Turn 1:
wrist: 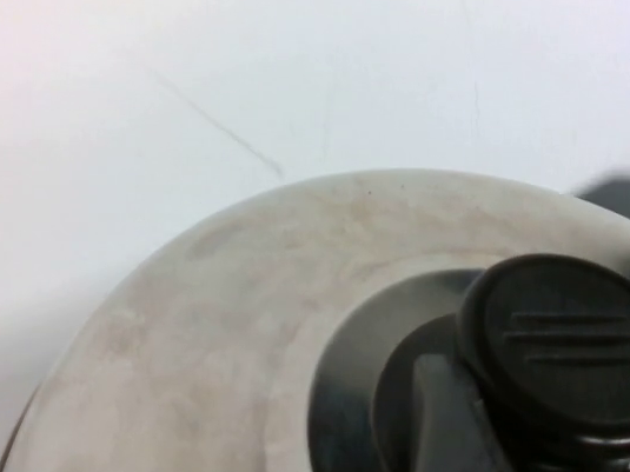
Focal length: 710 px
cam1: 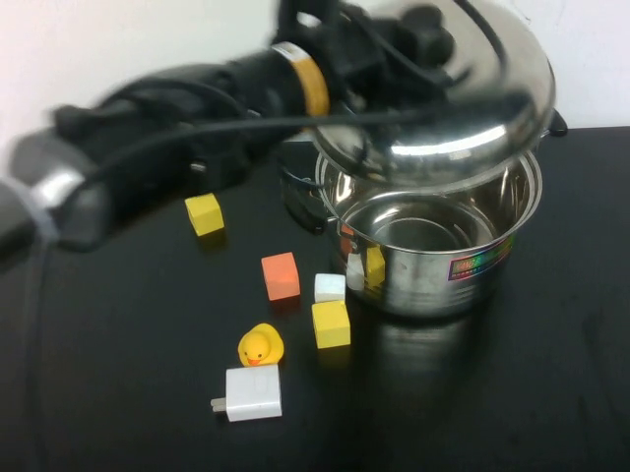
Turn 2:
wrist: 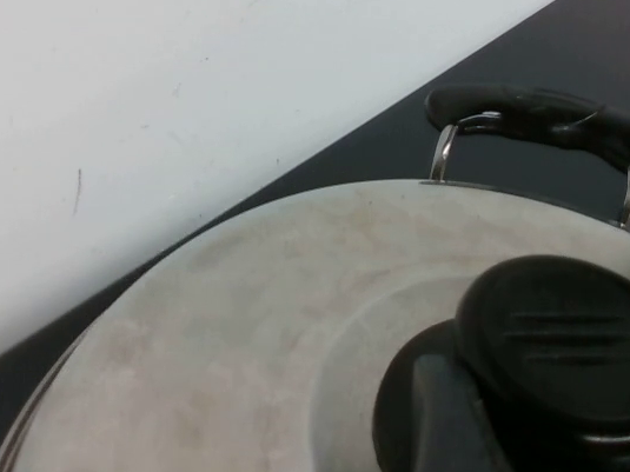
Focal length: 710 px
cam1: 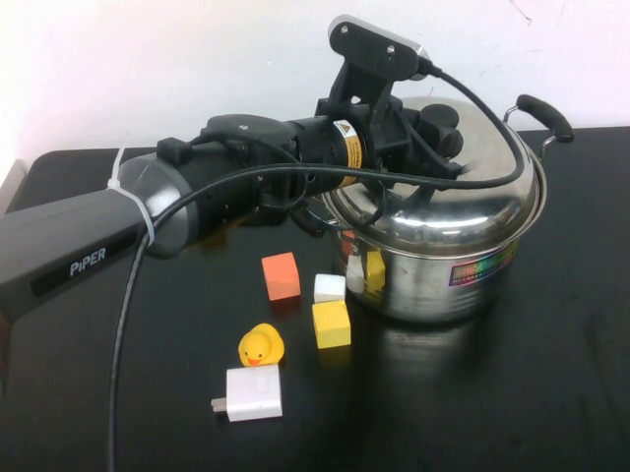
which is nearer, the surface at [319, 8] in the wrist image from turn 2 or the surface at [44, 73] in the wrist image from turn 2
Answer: the surface at [44, 73] in the wrist image from turn 2
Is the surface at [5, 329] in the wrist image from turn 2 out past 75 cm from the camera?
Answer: no
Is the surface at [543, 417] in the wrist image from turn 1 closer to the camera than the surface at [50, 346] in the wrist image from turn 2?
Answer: yes
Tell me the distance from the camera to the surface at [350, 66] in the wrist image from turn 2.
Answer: 48.9 cm
